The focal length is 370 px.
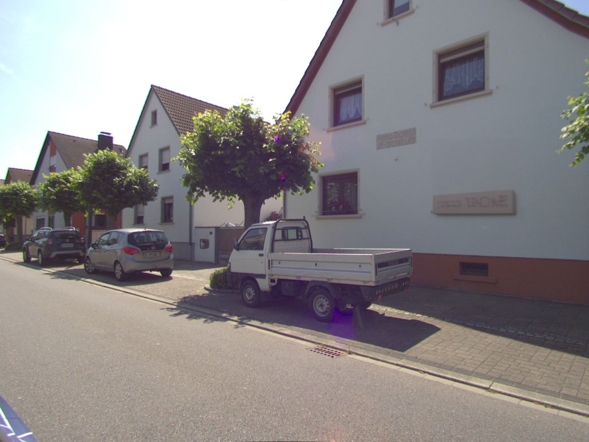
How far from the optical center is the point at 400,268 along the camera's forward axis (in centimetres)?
620

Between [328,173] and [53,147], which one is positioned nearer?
[328,173]

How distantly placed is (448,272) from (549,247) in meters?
2.28

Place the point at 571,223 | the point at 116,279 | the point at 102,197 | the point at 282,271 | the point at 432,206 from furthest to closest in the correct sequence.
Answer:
the point at 102,197 → the point at 116,279 → the point at 432,206 → the point at 571,223 → the point at 282,271

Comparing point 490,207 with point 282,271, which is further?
point 490,207

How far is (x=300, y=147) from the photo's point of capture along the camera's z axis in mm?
9838

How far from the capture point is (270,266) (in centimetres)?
700

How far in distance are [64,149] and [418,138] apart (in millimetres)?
32870

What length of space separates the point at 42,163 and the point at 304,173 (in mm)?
36881

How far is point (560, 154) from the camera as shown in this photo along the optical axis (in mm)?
8076

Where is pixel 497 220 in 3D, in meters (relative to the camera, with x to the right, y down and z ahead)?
(4.84, -0.02, 8.87)

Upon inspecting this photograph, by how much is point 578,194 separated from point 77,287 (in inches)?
492

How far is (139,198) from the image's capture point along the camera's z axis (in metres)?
16.0

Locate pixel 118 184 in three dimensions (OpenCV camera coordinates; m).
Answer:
(-7.37, -1.50, 15.22)

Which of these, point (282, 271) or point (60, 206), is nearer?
point (282, 271)

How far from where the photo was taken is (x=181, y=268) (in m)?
14.8

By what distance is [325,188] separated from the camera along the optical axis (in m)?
12.6

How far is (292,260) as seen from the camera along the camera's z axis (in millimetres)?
6713

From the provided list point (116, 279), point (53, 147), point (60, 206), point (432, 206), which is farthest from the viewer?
point (53, 147)

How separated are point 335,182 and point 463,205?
427 centimetres

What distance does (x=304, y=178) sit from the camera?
32.1ft

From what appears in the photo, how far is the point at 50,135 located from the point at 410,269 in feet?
124

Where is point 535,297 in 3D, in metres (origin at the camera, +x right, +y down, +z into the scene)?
(5.34, 1.64, 8.26)
